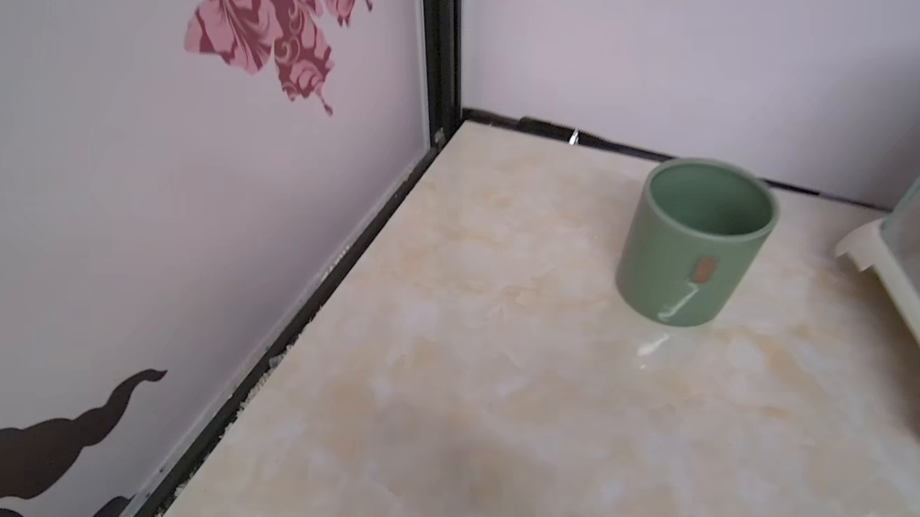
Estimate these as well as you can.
> 3.5cm: is the grey-green cup seen at column 668, row 291 wider than that?
yes
> At what distance from the camera does the grey-green cup seen at column 668, row 291 appear (centimetres)? Leave out the unit.
31
